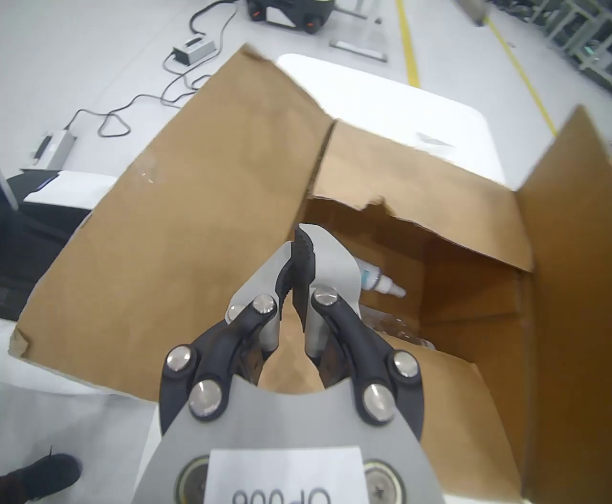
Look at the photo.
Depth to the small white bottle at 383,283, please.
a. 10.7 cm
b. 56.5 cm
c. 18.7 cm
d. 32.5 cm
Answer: d
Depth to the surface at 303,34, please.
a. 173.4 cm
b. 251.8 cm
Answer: a
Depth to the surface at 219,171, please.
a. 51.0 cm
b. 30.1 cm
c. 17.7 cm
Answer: c
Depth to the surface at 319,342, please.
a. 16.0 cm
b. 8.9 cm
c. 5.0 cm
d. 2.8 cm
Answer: b
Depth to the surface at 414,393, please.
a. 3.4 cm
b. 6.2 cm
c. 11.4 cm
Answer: b
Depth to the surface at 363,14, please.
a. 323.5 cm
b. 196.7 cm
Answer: b
